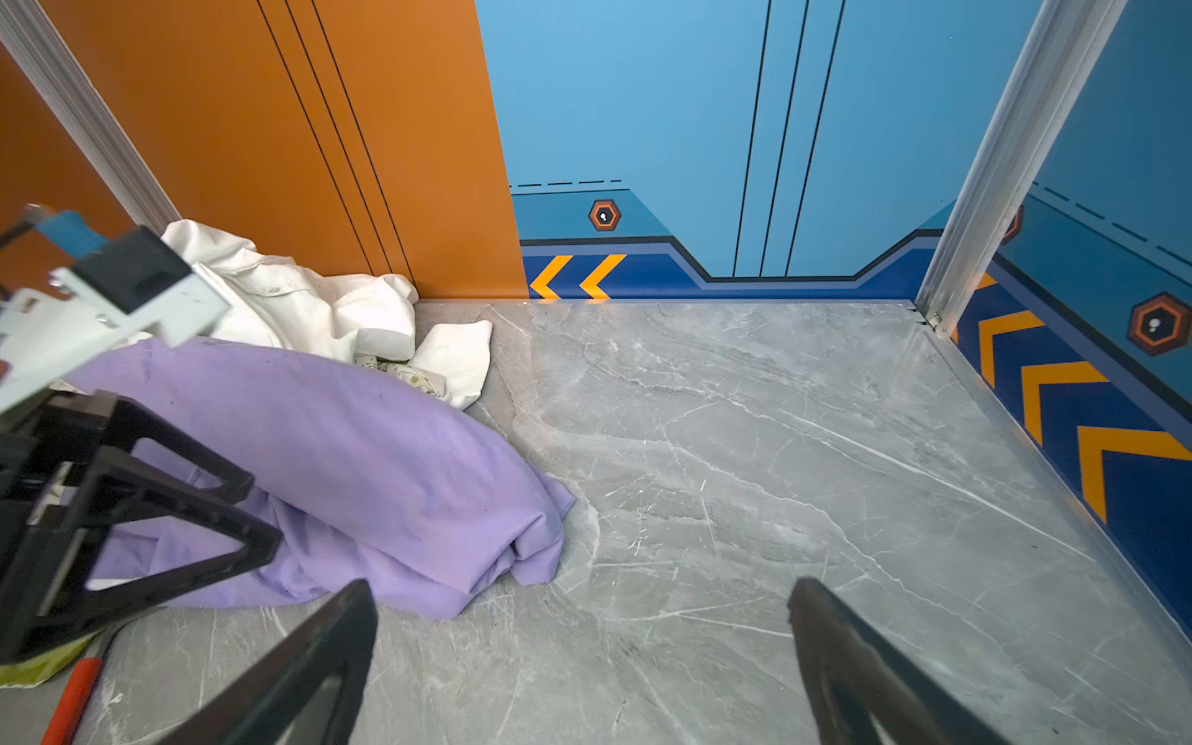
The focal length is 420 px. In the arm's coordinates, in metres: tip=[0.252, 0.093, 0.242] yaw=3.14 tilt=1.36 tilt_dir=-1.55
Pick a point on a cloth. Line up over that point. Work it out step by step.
Cloth: at (361, 452)
Spot straight below the gripper: below the image
Offset right in the image ≈ -0.204 m
Offset up in the image ≈ 0.194 m
Image right, in the arm's axes = (cos(yaw), sin(yaw)) = (cos(3.14), sin(3.14)) = (-1.000, 0.002)
Image up, in the arm's axes = (-sin(yaw), cos(yaw)) = (-0.002, -1.000)
Move = offset right * image right + offset up * image up = -0.204 * (-1.000, 0.002) + 0.194 * (-0.002, -1.000) = (0.204, -0.194) m
Goal = tip + move = (0.252, 0.093) + (0.204, -0.194) = (0.456, -0.101) m
Distance to move = sqrt(0.204^2 + (-0.194)^2) = 0.282 m
Lined up before moving (within 0.02 m)? 0.282 >= 0.02, so no
